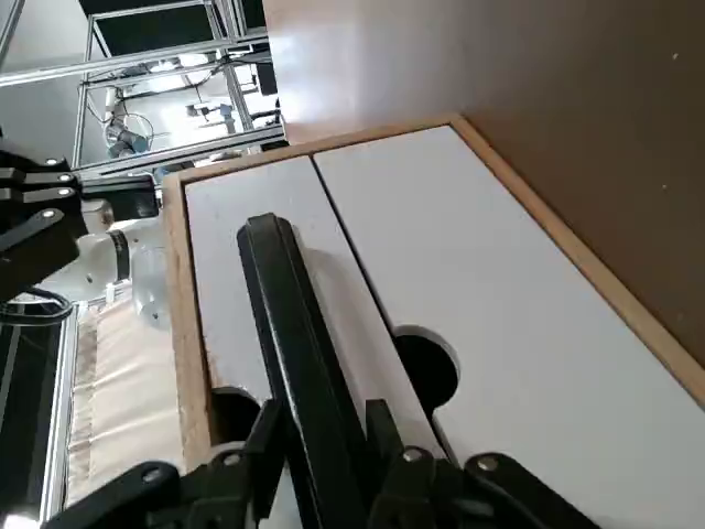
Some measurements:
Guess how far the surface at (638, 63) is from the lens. 6.5 inches.
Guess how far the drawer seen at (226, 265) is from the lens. 8.5 inches.
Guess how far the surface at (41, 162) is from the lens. 9.7 inches.
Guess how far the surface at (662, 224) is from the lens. 6.8 inches.
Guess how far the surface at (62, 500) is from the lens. 50.9 inches.
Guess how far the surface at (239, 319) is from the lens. 7.7 inches.
